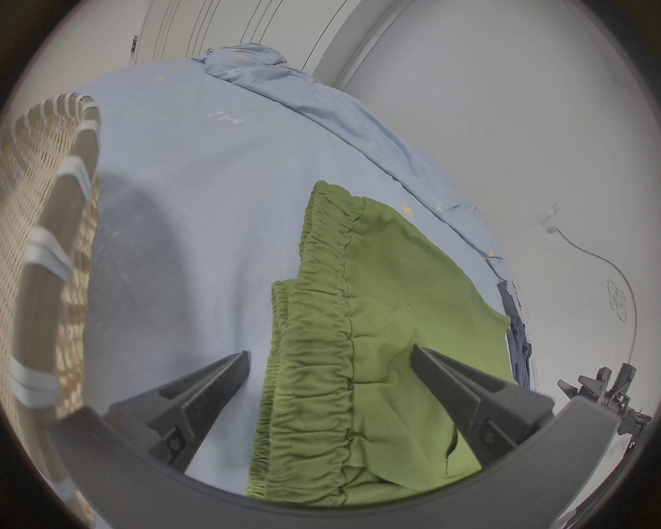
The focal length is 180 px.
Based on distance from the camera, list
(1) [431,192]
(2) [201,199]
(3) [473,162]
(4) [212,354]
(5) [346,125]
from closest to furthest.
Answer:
(4) [212,354], (2) [201,199], (5) [346,125], (1) [431,192], (3) [473,162]

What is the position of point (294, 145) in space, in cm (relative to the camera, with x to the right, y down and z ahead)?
(-5.0, -16.8, 22.1)

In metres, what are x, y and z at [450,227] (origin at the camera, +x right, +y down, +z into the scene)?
(0.332, -0.102, 0.429)

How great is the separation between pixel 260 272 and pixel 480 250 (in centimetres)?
69.6

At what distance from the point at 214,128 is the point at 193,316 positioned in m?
0.220

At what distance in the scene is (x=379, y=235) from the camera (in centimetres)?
12.3

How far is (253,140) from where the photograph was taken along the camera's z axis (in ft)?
0.596

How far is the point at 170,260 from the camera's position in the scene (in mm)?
83

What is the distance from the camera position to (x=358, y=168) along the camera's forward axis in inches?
11.23

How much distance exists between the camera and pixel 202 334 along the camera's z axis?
0.077 m

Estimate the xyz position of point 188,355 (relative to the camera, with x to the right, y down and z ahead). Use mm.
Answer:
(-71, 45, 68)

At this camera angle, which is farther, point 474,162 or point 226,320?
point 474,162

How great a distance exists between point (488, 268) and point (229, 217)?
75.1cm

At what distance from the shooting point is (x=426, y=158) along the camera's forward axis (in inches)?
20.27

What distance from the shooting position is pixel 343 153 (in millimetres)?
291

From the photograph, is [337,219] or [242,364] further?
[337,219]

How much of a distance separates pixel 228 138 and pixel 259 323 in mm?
205

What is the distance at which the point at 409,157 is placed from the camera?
0.391 metres

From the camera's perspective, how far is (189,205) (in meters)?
0.105

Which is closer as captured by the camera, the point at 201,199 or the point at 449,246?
the point at 201,199

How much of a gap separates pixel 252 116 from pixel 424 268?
12.59 inches

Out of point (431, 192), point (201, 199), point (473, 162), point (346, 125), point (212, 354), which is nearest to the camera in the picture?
point (212, 354)

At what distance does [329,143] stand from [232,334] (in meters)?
0.335
